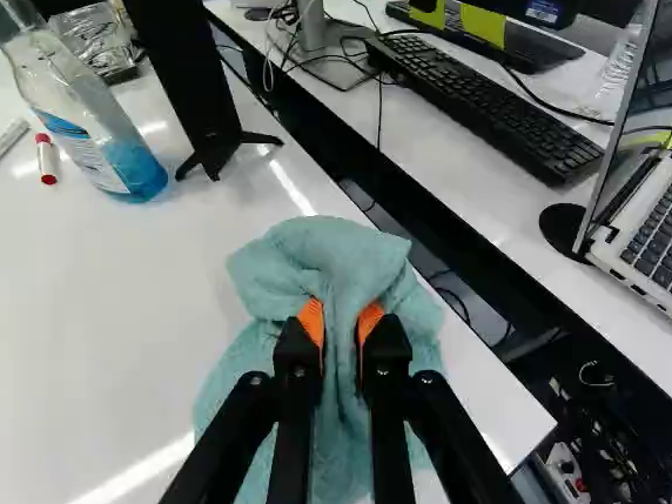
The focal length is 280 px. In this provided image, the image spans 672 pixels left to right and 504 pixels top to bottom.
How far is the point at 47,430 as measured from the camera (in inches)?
8.49

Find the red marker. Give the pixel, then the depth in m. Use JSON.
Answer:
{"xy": [47, 160], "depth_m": 0.392}

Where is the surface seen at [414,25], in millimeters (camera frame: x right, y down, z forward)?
(177, -513, 641)

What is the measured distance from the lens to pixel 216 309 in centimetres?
27.6

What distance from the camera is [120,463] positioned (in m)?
0.205

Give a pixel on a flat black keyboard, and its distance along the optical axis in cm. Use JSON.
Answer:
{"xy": [481, 100], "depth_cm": 42.9}

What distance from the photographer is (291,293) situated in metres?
0.188

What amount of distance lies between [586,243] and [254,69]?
0.687 meters

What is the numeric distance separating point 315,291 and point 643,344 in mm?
306

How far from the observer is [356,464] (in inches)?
5.89

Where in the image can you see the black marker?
(2, 145)

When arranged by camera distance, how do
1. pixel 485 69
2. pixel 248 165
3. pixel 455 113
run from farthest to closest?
pixel 485 69 → pixel 455 113 → pixel 248 165

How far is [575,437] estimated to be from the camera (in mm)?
719

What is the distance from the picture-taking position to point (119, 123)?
29.5 centimetres

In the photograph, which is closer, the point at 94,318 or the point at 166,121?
the point at 94,318

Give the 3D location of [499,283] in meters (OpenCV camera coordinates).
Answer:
(0.188, 0.037, 0.319)

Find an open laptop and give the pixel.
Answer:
[669, 213]

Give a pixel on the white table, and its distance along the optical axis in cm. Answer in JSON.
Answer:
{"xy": [94, 271], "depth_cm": 30.1}

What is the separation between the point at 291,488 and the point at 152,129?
0.534 m

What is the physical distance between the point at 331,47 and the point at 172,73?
44.9cm

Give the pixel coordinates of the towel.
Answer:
[340, 249]

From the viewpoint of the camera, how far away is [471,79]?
0.470m

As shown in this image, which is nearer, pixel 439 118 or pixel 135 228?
pixel 135 228
